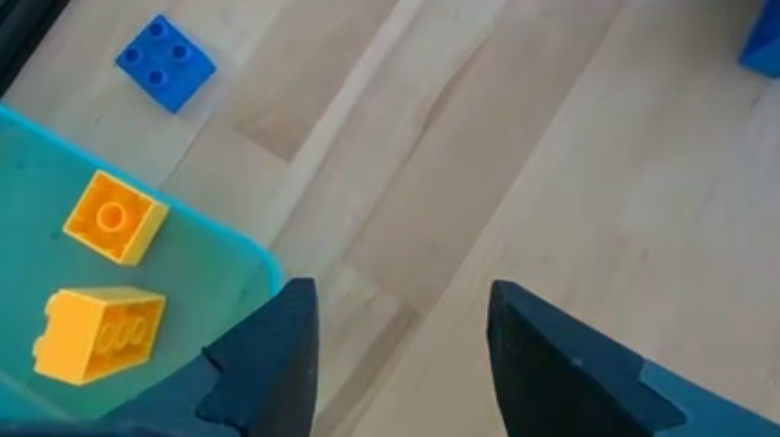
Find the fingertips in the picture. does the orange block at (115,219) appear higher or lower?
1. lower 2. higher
2

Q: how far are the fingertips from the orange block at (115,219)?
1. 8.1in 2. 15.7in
1

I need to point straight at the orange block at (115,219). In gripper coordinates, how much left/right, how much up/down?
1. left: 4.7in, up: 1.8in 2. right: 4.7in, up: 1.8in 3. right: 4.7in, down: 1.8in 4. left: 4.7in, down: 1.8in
4

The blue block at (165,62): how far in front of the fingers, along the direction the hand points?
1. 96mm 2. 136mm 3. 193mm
3

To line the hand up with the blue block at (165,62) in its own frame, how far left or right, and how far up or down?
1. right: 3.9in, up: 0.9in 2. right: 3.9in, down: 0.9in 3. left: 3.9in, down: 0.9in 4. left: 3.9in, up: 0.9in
4

